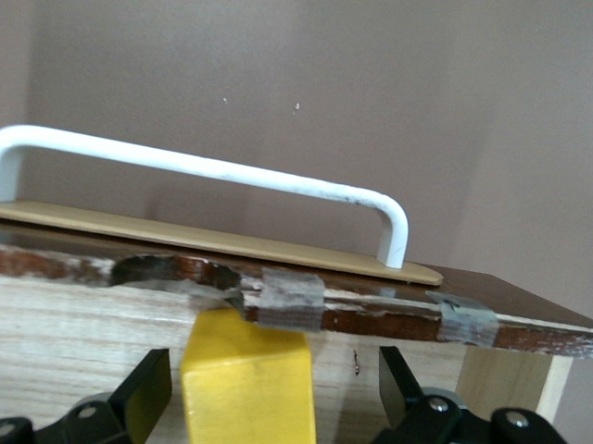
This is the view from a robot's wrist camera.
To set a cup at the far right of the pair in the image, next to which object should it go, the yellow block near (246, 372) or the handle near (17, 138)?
The yellow block
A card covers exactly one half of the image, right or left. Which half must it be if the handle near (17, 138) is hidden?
Left
